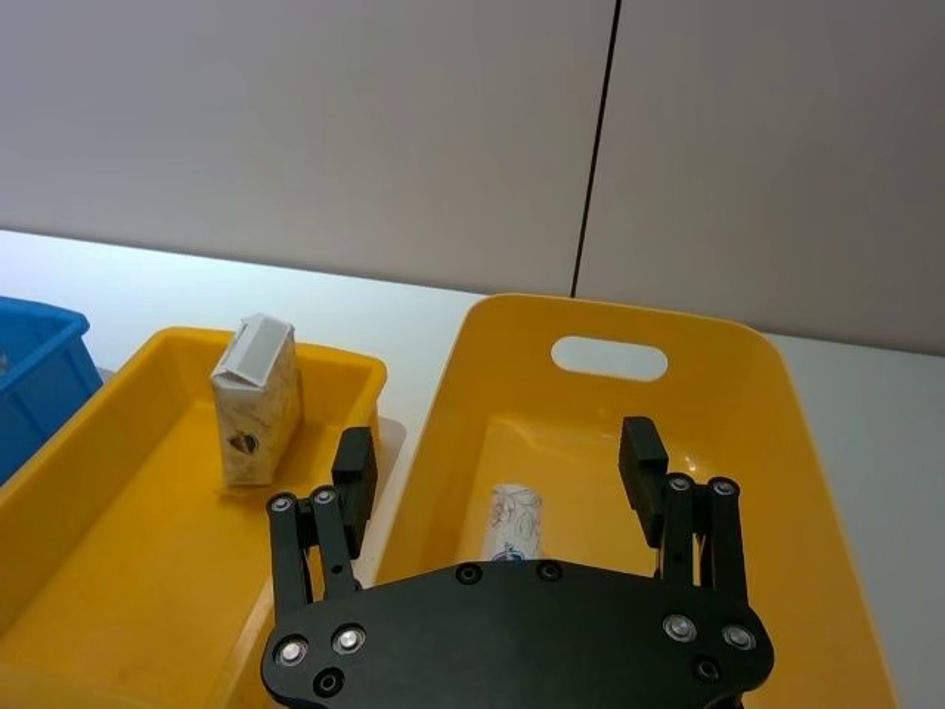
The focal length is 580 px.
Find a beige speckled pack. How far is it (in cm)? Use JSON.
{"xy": [254, 403], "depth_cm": 34.2}
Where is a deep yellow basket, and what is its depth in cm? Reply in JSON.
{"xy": [591, 316], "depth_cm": 40.3}
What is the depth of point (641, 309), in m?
0.396
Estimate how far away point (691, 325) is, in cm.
39.5
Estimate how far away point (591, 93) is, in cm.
45.6
